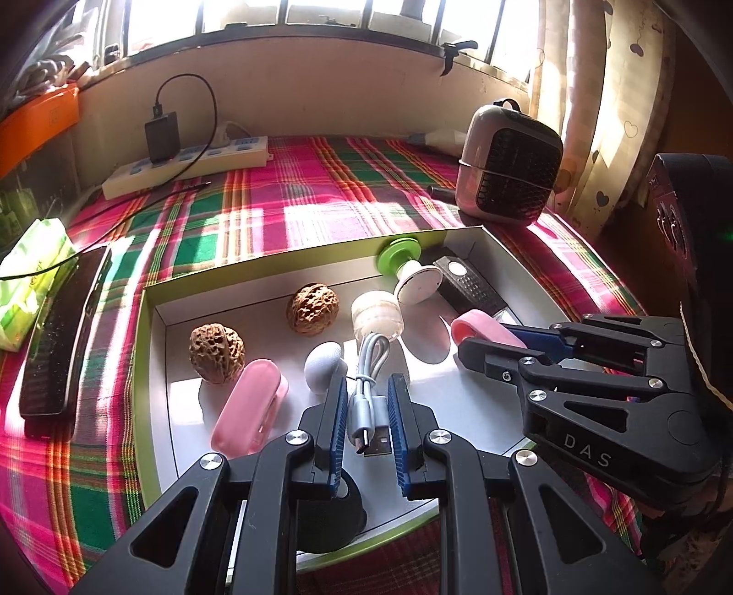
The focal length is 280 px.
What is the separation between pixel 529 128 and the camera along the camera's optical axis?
20.3cm

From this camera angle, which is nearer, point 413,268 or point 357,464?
point 357,464

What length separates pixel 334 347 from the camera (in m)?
0.13

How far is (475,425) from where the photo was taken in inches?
5.38

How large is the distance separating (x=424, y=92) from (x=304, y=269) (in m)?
0.48

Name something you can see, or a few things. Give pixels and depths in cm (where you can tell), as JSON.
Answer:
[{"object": "clear cap", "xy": [377, 316]}, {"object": "black charger", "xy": [162, 137], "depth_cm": 24.7}, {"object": "black brush", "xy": [59, 334]}, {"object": "bundled grey USB cable", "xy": [369, 389]}, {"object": "plaid cloth", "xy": [298, 197], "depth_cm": 26.5}, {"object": "pink clip-like case", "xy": [249, 407], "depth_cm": 10.4}]

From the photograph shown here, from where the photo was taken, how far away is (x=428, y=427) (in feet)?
0.28

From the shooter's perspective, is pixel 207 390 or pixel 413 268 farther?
pixel 413 268

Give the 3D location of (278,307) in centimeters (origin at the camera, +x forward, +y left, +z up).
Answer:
(16.8, 5.4, 0.2)

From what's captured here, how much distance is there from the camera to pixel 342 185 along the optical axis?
0.972 ft

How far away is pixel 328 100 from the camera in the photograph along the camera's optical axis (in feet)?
1.26

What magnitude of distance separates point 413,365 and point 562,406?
9.1 centimetres

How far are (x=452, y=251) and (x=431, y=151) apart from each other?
33.4cm

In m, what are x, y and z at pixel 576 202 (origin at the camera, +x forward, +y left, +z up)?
(0.652, -0.657, 0.340)

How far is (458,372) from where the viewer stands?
0.16 m

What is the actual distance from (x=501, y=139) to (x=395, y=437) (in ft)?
0.89

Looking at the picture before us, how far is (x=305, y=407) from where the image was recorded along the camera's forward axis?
0.434ft

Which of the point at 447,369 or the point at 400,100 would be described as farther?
the point at 400,100
